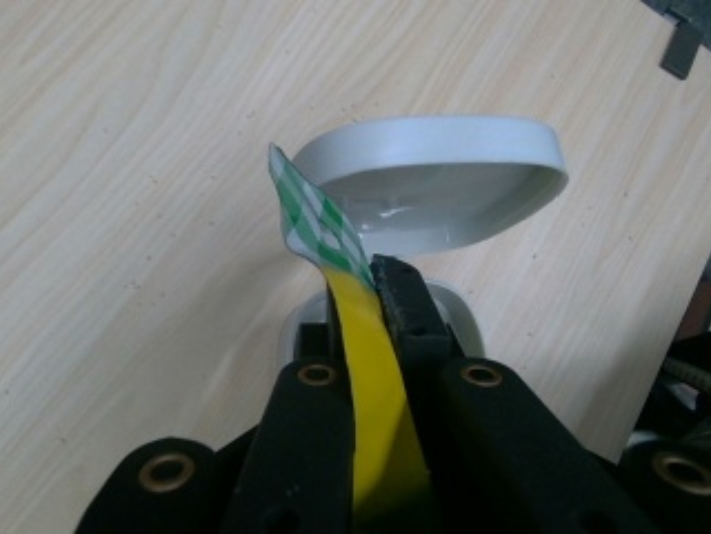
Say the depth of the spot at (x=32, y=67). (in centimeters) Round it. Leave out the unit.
26

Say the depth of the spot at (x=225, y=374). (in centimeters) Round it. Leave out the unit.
26

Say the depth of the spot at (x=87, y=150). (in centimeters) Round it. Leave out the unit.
26

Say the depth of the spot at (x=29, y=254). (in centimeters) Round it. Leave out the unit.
25

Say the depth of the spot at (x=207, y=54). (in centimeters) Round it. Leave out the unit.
29

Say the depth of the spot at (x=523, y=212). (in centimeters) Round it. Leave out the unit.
15

